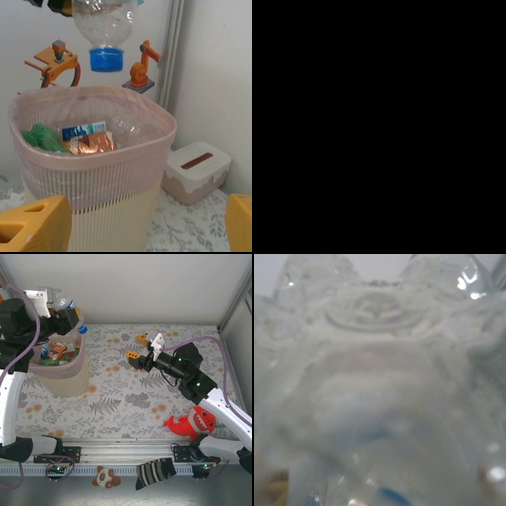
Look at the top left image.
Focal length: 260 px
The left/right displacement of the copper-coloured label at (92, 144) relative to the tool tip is 3.8 inches to the left.
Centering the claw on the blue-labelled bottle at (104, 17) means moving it 1.4 inches to the left and 2.0 inches up.
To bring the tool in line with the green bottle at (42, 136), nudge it left.
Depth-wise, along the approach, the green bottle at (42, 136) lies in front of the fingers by 11.1 inches.
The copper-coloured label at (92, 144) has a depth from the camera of 17.8 inches.
